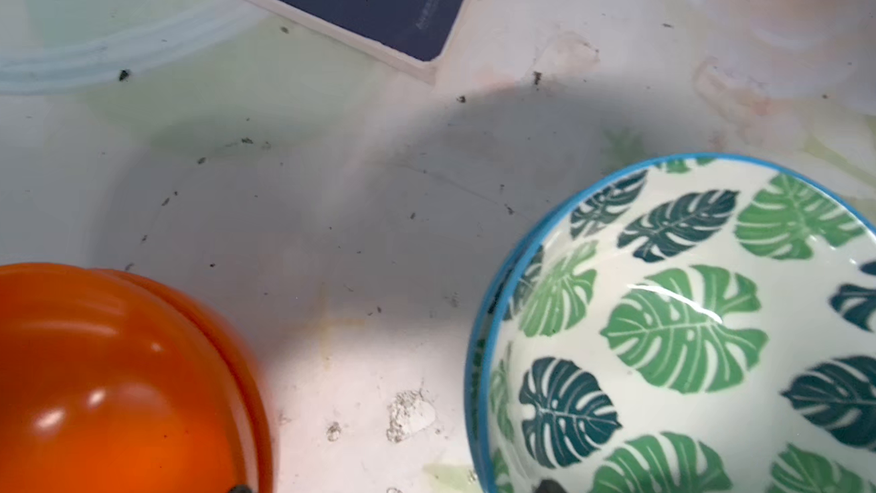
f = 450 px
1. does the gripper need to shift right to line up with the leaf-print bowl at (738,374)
Yes
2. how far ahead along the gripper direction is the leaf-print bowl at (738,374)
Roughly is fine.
Projected onto the approach axis, the distance from the fingertips to the leaf-print bowl at (738,374) comes to 53 mm.
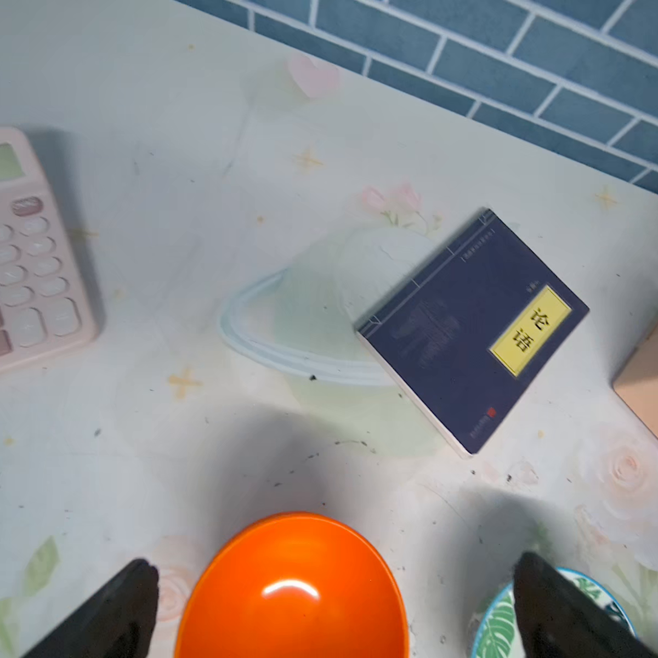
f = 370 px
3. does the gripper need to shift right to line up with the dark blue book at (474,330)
Yes
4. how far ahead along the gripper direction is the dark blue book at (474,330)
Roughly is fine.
Projected onto the approach axis, the distance from the fingertips to the dark blue book at (474,330) comes to 222 mm.
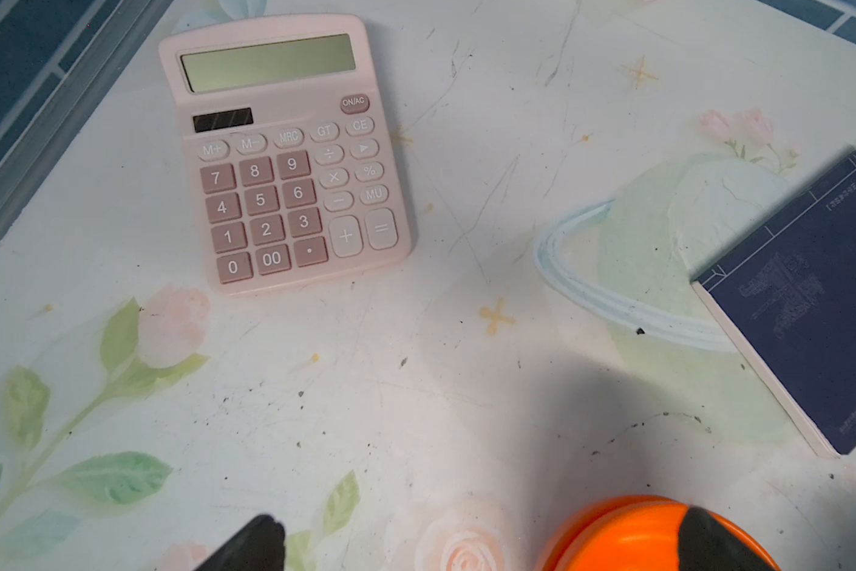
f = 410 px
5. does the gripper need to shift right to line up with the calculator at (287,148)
No
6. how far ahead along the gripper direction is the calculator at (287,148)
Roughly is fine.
Projected onto the approach axis, the distance from the fingertips to the calculator at (287,148) comes to 188 mm.
